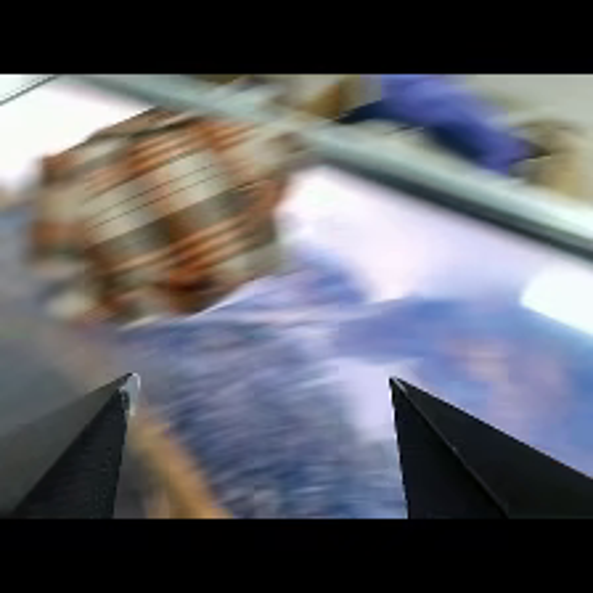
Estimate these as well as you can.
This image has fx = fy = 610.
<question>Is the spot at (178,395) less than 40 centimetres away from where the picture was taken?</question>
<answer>Nope</answer>
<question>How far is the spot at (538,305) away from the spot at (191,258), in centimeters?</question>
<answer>47.6</answer>
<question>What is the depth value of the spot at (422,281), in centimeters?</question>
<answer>85.0</answer>
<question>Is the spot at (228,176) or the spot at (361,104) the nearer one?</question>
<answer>spot at (228,176)</answer>
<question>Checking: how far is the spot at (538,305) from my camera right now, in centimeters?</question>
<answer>81.5</answer>
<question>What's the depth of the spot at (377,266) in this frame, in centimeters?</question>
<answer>87.4</answer>
